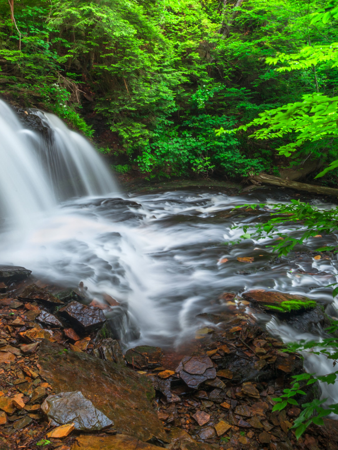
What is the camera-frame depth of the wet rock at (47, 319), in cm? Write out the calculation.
Edges: (38, 314), (62, 326)
Real span parallel to the image plane ≈ 31.0 cm
Span in the image = √((62 - 38)² + (326 - 314)²) = 27 px
Focal length ≈ 320 px
Distance = focal length · real span / span in the image = 320 · 31.0 / 27 = 367.4 cm
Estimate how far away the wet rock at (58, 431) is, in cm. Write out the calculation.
Edges: (46, 435), (75, 428)
Real span parallel to the image plane ≈ 20.1 cm
Span in the image = √((75 - 46)² + (435 - 428)²) = 30 px
Distance = focal length · real span / span in the image = 320 · 20.1 / 30 = 214.4 cm
